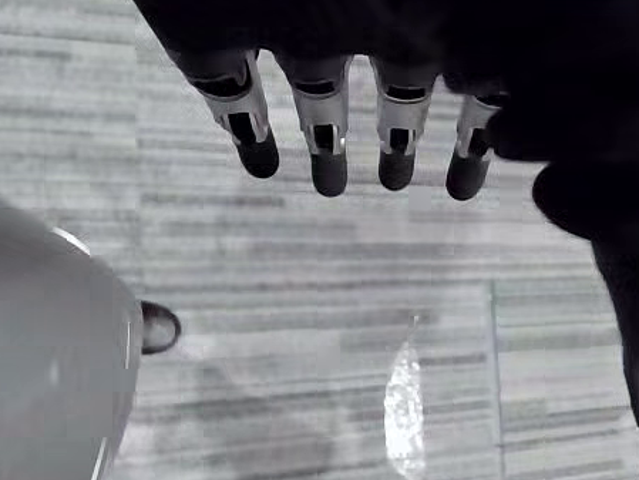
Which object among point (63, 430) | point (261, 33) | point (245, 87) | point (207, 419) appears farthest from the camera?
point (207, 419)

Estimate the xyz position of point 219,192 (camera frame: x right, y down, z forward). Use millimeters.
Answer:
(-131, -61, 614)

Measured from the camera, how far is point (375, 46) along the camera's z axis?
72 millimetres

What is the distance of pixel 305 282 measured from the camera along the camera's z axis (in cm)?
60.2

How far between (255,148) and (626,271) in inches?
4.72

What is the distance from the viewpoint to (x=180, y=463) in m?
0.53

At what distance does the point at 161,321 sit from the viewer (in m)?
0.57

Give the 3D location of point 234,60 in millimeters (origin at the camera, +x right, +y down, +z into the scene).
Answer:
(-17, -36, 95)

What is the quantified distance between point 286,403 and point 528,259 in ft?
1.43

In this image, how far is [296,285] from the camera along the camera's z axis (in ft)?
1.97

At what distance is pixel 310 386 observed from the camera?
0.57 m

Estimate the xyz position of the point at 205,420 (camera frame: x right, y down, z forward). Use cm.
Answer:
(-14.3, 22.8, 54.6)

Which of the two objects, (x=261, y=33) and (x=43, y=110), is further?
(x=43, y=110)

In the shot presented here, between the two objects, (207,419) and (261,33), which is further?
(207,419)

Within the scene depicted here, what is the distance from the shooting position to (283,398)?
1.850 ft

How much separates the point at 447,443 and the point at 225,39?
2.060 feet

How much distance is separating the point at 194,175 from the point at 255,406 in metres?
0.32

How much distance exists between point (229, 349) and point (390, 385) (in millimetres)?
225

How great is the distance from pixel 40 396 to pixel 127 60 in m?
0.56

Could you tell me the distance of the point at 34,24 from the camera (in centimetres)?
62.8

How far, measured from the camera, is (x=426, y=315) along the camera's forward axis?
0.61 metres

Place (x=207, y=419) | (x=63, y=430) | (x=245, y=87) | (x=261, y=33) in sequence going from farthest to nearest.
1. (x=207, y=419)
2. (x=63, y=430)
3. (x=245, y=87)
4. (x=261, y=33)
